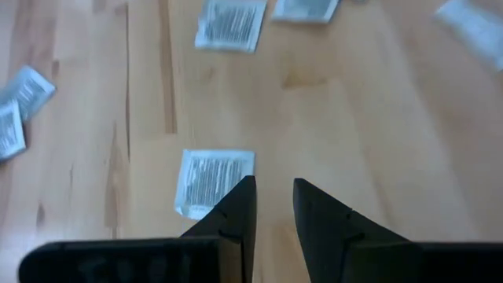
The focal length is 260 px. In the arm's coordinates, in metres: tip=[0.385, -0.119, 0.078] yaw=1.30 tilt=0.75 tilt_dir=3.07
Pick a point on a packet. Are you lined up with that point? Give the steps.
Packet: pixel (214, 182)
Spot straight below the gripper: (287, 208)
Error right in the picture: about -0.051 m
Error up in the picture: about 0.019 m
Picture right, in the arm's axes = (cos(yaw), sin(yaw)) = (cos(1.30), sin(1.30)) = (0.267, 0.964)
Picture up, in the arm's axes = (-sin(yaw), cos(yaw)) = (-0.964, 0.267)
Move = error right * picture right + error up * picture up = -0.051 * (0.267, 0.964) + 0.019 * (-0.964, 0.267) = (-0.032, -0.044) m
New position = tip + move = (0.385, -0.119) + (-0.032, -0.044) = (0.353, -0.163) m
Distance to move = sqrt((-0.032)^2 + (-0.044)^2) = 0.054 m
Lined up (within 0.02 m)? 0.054 >= 0.02, so no
